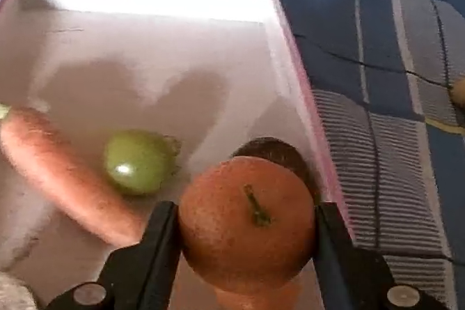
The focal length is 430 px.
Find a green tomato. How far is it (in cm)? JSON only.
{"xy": [137, 157], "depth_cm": 18.3}
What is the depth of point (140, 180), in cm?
18.3
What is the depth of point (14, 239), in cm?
16.8
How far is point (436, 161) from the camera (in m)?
0.254
